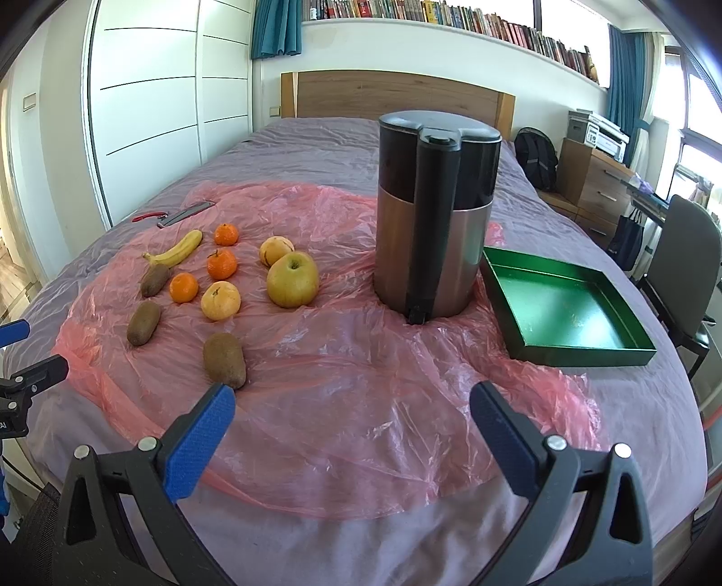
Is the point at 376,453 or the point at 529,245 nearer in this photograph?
the point at 376,453

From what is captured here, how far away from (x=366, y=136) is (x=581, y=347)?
1.376 m

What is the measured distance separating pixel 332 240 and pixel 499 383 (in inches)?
12.80

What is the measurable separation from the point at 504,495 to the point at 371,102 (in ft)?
6.370

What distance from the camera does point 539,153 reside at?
4.238 ft

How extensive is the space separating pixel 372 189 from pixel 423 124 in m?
0.478

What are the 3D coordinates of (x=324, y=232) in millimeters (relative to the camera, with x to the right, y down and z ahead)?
(-49, -120, 462)

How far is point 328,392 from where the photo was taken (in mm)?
244

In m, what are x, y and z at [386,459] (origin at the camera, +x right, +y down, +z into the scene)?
(0.027, 0.125, 0.196)

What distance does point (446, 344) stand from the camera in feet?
0.928

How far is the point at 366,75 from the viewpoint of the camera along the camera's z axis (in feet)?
4.389

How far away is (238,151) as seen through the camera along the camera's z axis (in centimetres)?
108.8

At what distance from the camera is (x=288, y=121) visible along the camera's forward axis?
1.407 metres

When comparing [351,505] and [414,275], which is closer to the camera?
[351,505]

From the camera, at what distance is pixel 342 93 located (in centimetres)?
143.6

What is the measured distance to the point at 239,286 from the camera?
371mm

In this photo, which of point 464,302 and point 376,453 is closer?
point 376,453

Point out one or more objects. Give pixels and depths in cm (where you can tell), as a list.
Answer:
- apple [292, 280]: 33.7 cm
- chair [686, 262]
- empty green tray [564, 307]: 35.1 cm
